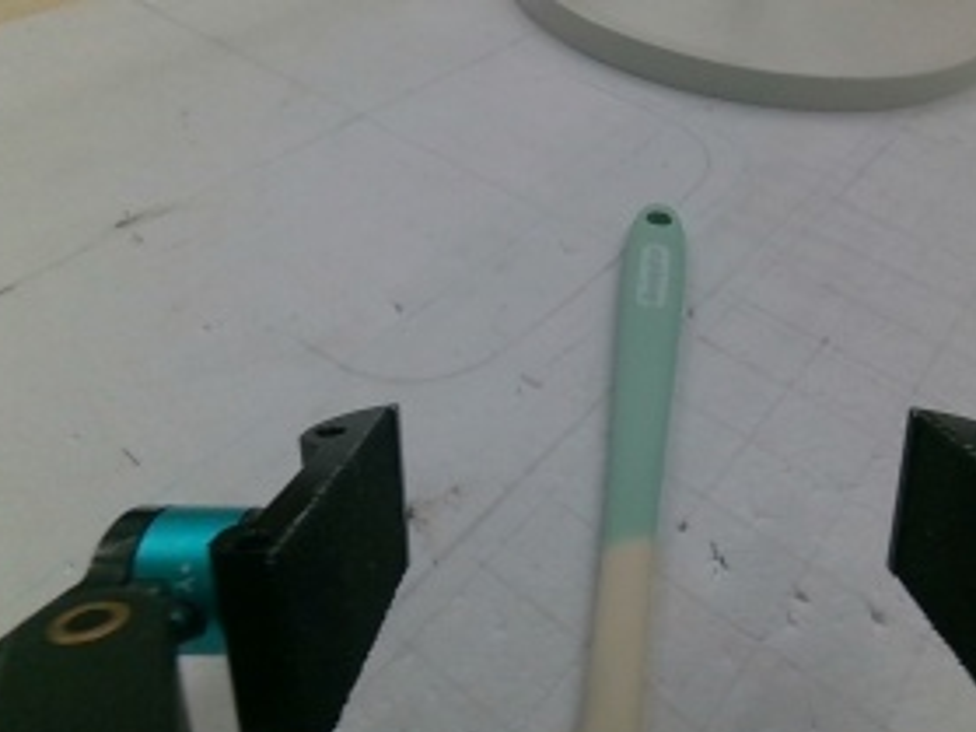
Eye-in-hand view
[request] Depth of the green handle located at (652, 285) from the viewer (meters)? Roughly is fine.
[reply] 0.18 m
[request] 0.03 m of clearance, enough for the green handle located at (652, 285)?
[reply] Yes
